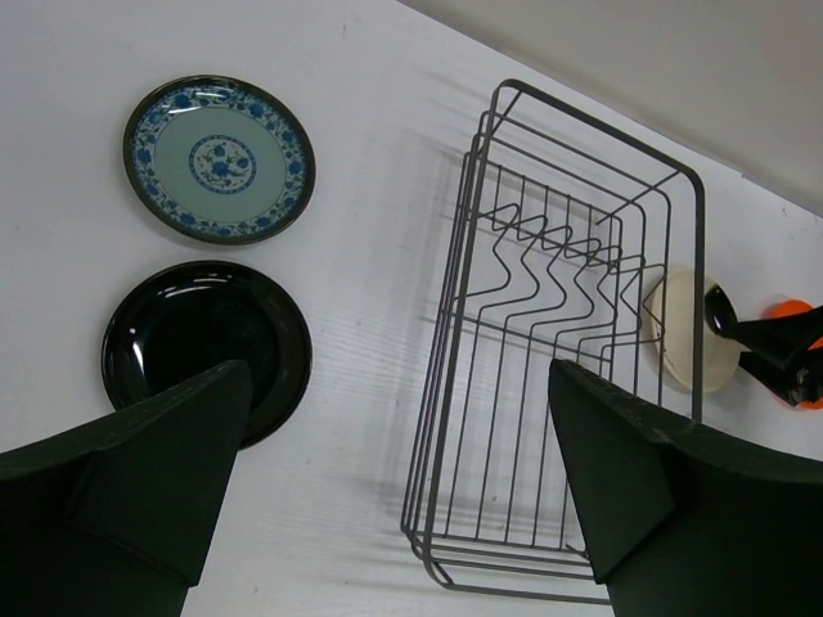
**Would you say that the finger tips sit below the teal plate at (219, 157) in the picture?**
yes

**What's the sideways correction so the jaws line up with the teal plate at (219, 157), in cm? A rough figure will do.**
16 cm left

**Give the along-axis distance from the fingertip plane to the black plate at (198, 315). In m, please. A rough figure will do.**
0.17 m

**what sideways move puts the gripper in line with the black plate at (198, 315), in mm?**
164 mm left

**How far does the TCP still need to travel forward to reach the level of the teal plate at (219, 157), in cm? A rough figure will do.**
29 cm

